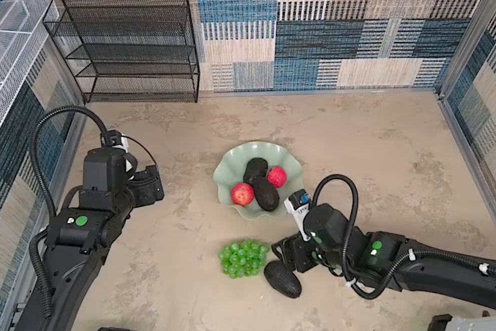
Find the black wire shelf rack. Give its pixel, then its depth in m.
(138, 44), 1.123 m
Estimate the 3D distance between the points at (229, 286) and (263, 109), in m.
0.550
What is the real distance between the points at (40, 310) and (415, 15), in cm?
108.3
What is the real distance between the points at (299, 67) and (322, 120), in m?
0.186
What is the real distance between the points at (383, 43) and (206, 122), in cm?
58.7
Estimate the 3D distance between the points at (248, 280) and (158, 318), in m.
0.207
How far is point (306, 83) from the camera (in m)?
1.254
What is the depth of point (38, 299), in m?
0.447
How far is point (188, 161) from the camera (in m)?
1.069
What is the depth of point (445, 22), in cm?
108.5
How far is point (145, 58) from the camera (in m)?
1.164
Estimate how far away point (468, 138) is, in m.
1.154
